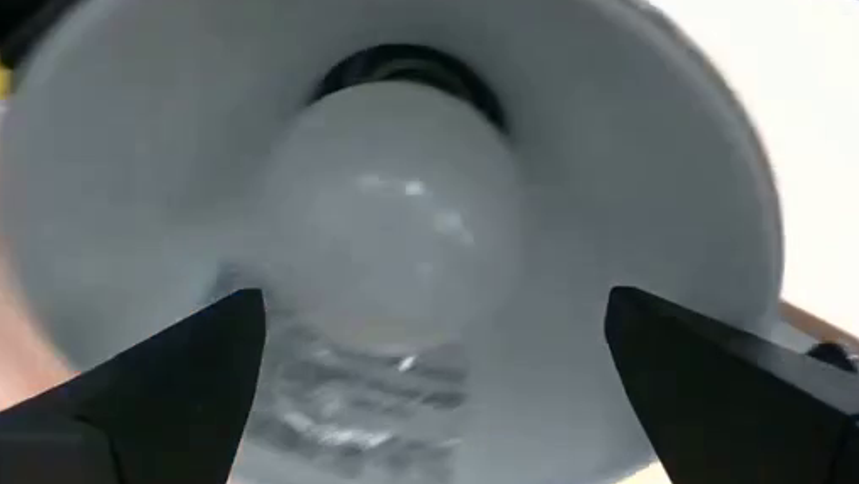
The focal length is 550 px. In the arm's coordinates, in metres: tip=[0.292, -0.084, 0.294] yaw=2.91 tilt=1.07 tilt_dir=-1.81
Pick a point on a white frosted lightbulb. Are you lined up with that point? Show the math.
White frosted lightbulb: pixel (379, 241)
Going straight down, the gripper lands: below the image
Gap right in the image ≈ -0.012 m
Gap up in the image ≈ 0.026 m
Image right, in the arm's axes = (cos(yaw), sin(yaw)) = (cos(2.91), sin(2.91)) = (-0.973, 0.230)
Image up, in the arm's axes = (-sin(yaw), cos(yaw)) = (-0.230, -0.973)
Move = gap right × image right + gap up × image up = -0.012 × (-0.973, 0.230) + 0.026 × (-0.230, -0.973) = (0.006, -0.028) m
New position = tip + move = (0.292, -0.084) + (0.006, -0.028) = (0.298, -0.112) m
Distance to move = √(0.006² + (-0.028)²) = 0.029 m
Lined up (within 0.02 m)? 0.029 ≥ 0.02, so no
